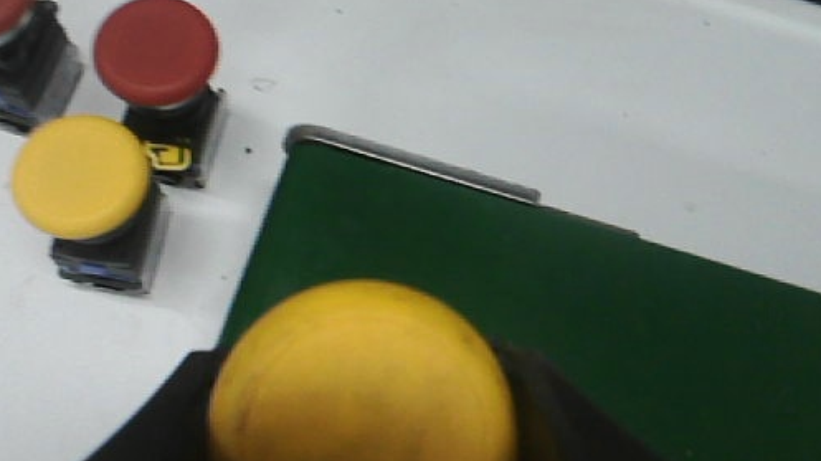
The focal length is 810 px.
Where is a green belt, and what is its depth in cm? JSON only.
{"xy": [653, 337], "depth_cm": 23.9}
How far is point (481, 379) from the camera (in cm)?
10.3
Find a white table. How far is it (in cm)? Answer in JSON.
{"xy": [486, 23], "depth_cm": 35.2}
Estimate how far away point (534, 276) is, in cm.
24.1
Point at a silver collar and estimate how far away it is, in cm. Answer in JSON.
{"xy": [23, 23], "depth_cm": 26.2}
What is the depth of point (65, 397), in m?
0.284
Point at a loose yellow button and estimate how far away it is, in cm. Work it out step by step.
Location: (80, 177)
Edges: (14, 177), (149, 177)
Size in pixels = 149 − 14 = 135 px
Real size ≈ 3.7 cm
Distance from the camera = focal length × real size / size in pixels = 810 × 3.7 / 135 = 22.2 cm
